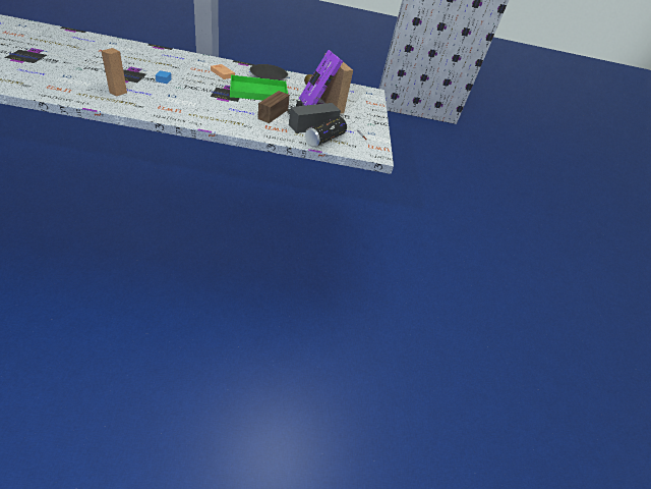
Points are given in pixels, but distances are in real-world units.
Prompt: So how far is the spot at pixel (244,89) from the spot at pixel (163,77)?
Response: ~25 centimetres

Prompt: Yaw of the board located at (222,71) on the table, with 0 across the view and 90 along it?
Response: ~45°

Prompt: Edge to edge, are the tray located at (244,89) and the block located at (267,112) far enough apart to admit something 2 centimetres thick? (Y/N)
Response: Y

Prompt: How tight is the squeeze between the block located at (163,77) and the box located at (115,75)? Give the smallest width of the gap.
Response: ~11 centimetres

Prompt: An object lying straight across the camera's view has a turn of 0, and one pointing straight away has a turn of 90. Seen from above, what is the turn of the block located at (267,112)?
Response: ~65°

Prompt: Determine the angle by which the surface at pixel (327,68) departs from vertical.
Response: ~28°

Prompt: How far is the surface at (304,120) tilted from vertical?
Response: ~0°

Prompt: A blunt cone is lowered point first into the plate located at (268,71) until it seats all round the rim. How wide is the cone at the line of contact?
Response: ~13 centimetres

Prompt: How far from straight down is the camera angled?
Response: ~47°

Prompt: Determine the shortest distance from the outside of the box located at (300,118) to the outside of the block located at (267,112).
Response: ~5 centimetres

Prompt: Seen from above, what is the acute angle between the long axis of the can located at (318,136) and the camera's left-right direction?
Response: ~50°

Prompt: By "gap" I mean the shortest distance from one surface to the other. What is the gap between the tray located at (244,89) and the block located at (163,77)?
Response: ~18 centimetres

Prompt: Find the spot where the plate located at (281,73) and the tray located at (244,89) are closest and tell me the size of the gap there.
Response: ~2 centimetres

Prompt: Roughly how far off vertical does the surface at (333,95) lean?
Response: ~0°

